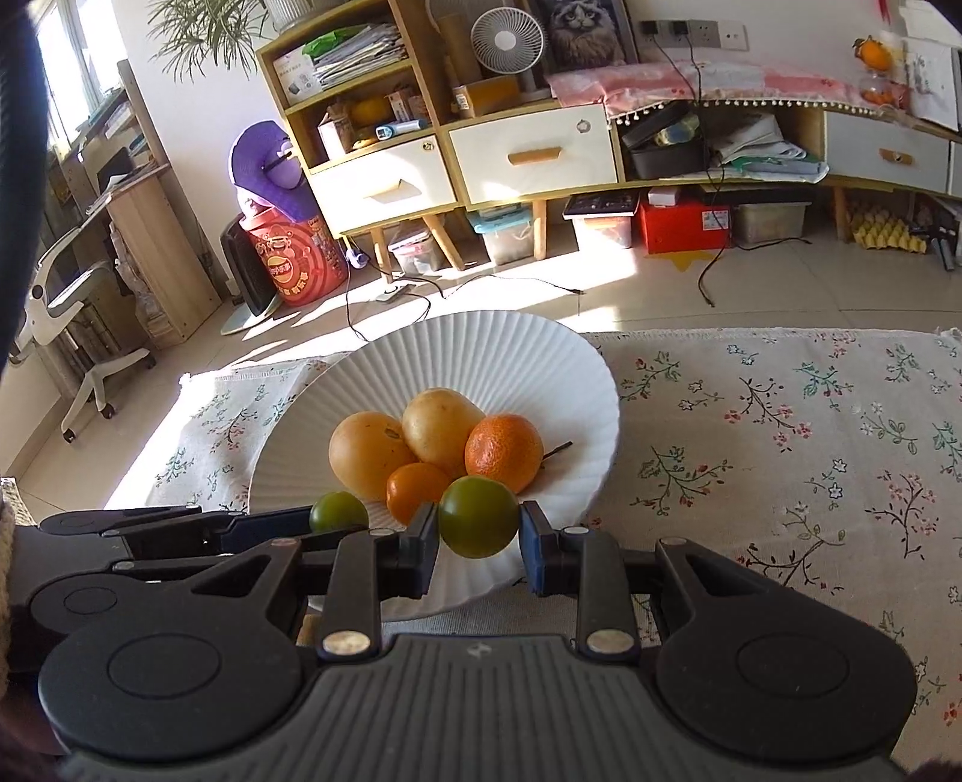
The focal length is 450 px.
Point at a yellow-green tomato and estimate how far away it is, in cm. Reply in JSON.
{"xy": [479, 514], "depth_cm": 13.5}
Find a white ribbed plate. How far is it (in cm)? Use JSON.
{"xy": [512, 362], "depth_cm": 26.7}
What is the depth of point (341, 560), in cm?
8.4
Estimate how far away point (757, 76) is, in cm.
64.7
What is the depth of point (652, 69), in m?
0.73
